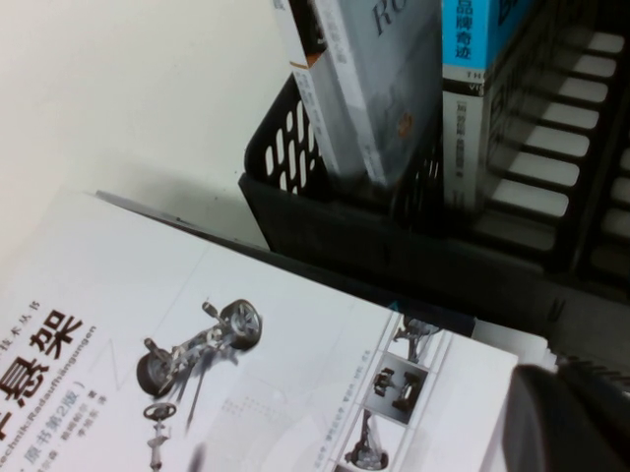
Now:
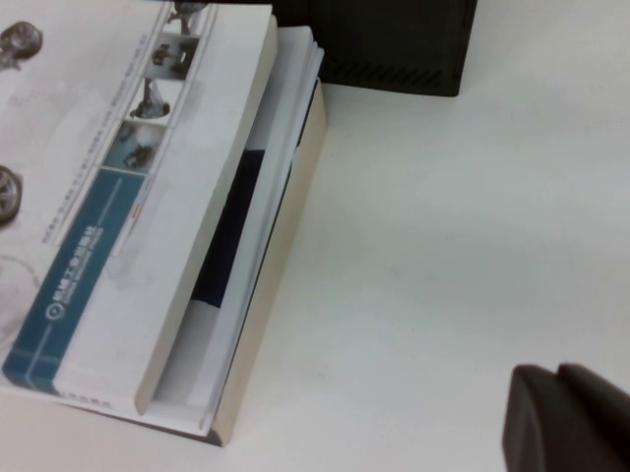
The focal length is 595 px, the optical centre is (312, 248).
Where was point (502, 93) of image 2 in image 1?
out of view
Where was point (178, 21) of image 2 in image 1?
[406, 341]
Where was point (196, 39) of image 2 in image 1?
[424, 372]
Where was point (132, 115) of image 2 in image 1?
[347, 459]
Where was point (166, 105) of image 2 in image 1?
[385, 455]
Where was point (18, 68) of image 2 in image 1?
[235, 361]
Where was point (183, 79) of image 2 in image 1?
[406, 422]
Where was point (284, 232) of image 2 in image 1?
out of view
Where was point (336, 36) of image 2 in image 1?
[573, 342]
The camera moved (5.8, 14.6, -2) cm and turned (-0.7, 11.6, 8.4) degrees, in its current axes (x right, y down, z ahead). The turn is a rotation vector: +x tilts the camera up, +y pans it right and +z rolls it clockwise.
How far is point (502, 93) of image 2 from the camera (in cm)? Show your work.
In image 1: out of view, so can't triangulate
Depth ≈ 35.6 cm
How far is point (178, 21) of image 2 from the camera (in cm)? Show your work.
In image 1: (406, 341)
Lens distortion: small
With the camera's turn undone = (406, 341) rotated by (0.7, -11.6, -8.4) degrees = (297, 327)
Disparity in y = 327 - 21 = 306 px
Pixels from centre = 327 - 248 = 79 px
Depth = (focal length · move down - pixels from centre · move ahead) / disparity = (595 · 14.6 - 79 · (-2)) / 306 = (8687 - (-158)) / 306 = 8845 / 306 = 28.9 cm
